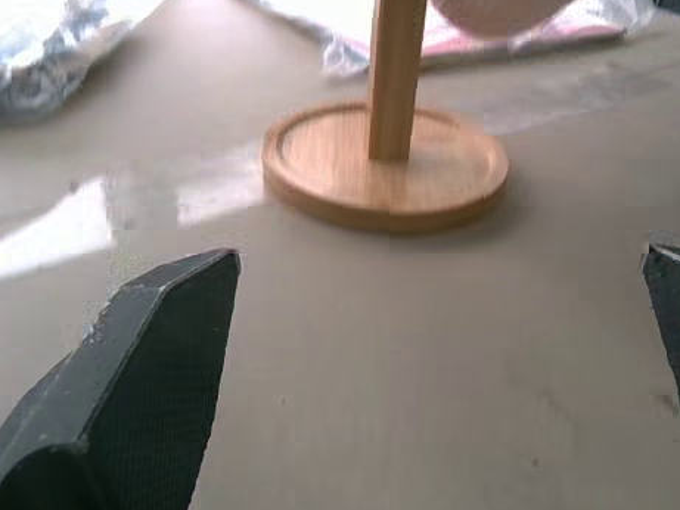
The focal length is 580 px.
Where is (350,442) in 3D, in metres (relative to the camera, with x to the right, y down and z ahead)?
(0.004, 0.057, 0.176)

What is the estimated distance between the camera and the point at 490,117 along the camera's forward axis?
1.300ft

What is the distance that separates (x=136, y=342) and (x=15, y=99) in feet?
1.170

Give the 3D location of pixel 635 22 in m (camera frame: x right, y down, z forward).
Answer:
(0.335, -0.265, 0.618)

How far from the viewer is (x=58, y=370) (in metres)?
0.067

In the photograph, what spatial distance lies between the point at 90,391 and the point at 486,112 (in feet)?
1.255

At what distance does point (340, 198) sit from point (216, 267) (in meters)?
0.191

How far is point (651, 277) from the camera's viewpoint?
96mm

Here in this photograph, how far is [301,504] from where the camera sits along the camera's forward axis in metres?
0.160

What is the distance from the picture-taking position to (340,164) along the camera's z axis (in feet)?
1.018

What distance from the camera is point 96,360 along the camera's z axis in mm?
66

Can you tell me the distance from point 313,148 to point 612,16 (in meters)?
0.484

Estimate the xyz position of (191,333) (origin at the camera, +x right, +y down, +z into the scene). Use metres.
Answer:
(-0.020, 0.011, 0.081)

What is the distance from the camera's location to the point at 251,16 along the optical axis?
601 millimetres

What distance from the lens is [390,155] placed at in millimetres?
312

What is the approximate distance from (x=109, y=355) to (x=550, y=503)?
0.137m

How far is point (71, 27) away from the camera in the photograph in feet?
1.354

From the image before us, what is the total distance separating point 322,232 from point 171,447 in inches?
8.09
